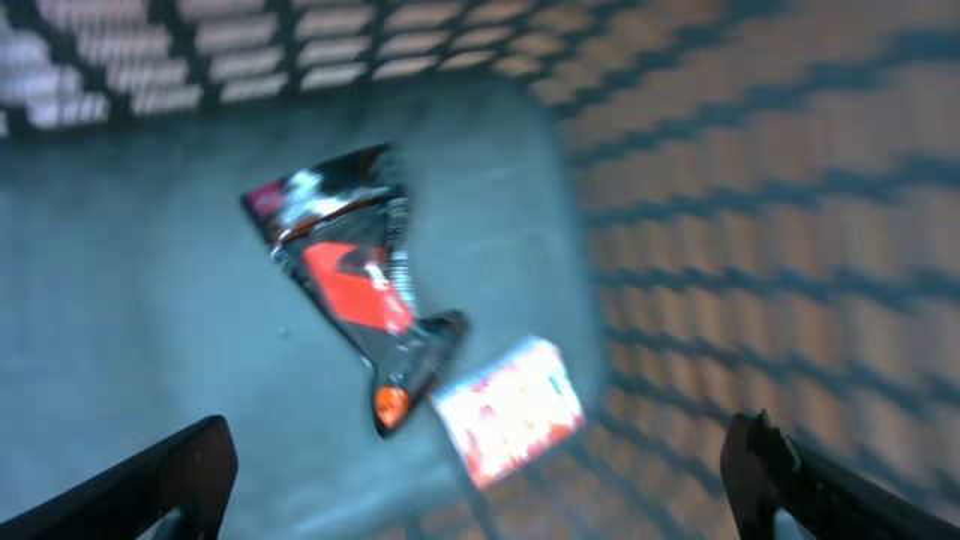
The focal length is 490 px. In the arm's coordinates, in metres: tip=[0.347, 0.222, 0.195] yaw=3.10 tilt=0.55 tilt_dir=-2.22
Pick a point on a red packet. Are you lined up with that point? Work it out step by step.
Red packet: at (512, 411)
Where the gripper would land: (368, 327)
Error right in the picture: about 0.075 m
Error up in the picture: about -0.046 m
Picture right, in the arm's axes = (cos(yaw), sin(yaw)) = (cos(3.10), sin(3.10)) = (-0.999, 0.042)
Picture up, in the arm's axes = (-sin(yaw), cos(yaw)) = (-0.042, -0.999)
Move = error right * picture right + error up * picture up = 0.075 * (-0.999, 0.042) + (-0.046) * (-0.042, -0.999) = (-0.073, 0.049) m
New position = tip + move = (0.347, 0.222) + (-0.073, 0.049) = (0.274, 0.271) m
Length of the move = sqrt((-0.073)^2 + 0.049^2) = 0.088 m
Lined up (within 0.02 m)? 0.088 >= 0.02, so no
